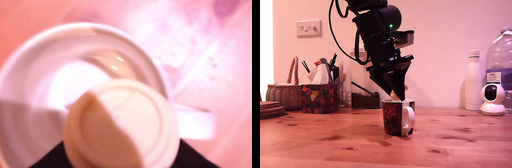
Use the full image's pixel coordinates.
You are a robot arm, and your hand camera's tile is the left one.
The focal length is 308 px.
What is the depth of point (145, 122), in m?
0.084
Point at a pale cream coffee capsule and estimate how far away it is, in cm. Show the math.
Location: (121, 132)
Opposite edges: (70, 161), (172, 110)
Span in the image = √((172 − 70)² + (161 − 110)²) = 114 px
Real span ≈ 3.2 cm
Distance from the camera = focal length × real span / span in the image = 308 × 3.2 / 114 = 8.6 cm
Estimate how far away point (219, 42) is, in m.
0.215
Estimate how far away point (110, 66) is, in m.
0.206
